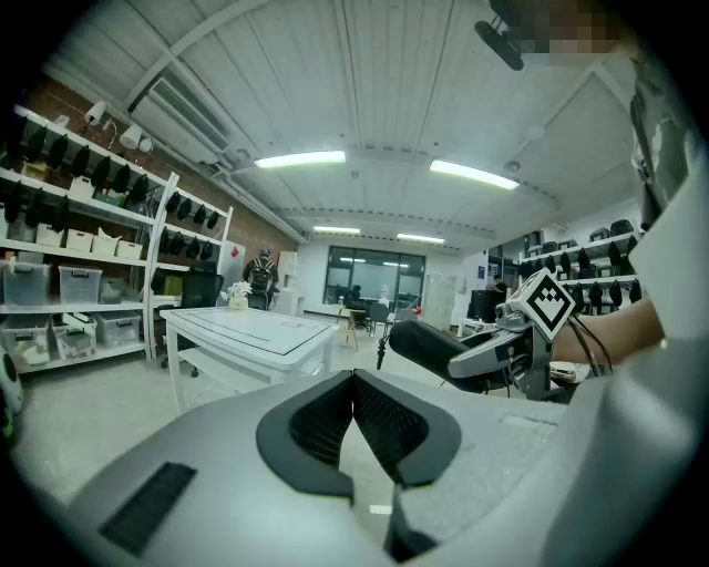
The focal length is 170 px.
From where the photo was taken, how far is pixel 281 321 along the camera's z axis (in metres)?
0.880

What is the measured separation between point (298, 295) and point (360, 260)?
2160 millimetres

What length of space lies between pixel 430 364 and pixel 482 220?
438.9cm

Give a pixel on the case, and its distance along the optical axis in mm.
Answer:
(427, 347), 194 mm

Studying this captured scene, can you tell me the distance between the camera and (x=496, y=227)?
3.227 m

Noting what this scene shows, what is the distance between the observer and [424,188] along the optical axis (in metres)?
2.593

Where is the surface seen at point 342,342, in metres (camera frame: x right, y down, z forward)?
(-0.204, 1.118, 3.050)

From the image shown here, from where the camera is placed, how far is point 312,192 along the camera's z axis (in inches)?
124.25

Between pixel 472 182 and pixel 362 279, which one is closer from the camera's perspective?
pixel 472 182

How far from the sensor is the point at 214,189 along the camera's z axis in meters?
2.216

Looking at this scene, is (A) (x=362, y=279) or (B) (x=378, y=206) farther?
(A) (x=362, y=279)

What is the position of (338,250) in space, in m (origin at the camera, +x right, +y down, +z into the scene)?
(-0.461, -0.993, 4.977)

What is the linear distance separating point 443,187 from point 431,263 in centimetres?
284.3

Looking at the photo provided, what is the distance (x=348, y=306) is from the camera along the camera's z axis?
278.9 cm

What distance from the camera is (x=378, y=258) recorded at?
491.3 centimetres

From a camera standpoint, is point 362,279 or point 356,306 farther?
point 362,279

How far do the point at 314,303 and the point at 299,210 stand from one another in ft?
8.839

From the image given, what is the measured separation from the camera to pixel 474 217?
122.36 inches
